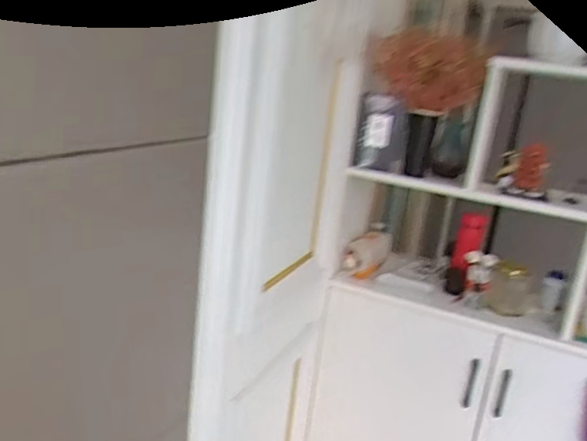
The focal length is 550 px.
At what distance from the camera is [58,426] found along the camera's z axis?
757 mm

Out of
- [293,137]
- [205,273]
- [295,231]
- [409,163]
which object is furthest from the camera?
[409,163]

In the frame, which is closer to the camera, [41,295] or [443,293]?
[41,295]

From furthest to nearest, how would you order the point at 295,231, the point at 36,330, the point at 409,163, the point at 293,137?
the point at 409,163, the point at 295,231, the point at 293,137, the point at 36,330

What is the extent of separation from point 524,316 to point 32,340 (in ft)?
3.724

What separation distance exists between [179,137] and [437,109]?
2.506ft

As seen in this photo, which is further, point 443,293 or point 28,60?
point 443,293

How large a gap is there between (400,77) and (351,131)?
17.5cm

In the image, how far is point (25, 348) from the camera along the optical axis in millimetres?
763

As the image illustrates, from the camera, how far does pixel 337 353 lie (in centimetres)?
168.0

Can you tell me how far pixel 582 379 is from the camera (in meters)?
1.244

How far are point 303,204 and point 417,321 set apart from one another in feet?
1.592

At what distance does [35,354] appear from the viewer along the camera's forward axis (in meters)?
0.766

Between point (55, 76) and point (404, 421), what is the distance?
1306mm

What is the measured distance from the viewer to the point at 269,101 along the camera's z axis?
902 millimetres

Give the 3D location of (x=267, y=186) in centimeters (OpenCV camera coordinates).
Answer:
(-4.6, -5.9, 96.5)

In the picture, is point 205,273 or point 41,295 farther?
point 205,273

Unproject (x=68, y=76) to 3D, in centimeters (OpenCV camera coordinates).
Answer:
(-34.4, -21.9, 83.4)

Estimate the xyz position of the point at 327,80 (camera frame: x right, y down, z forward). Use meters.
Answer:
(0.071, -0.297, 1.160)

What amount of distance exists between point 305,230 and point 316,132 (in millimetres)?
238

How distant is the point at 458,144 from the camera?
1.472m

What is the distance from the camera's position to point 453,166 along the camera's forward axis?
1436 mm

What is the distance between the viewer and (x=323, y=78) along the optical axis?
1145 mm
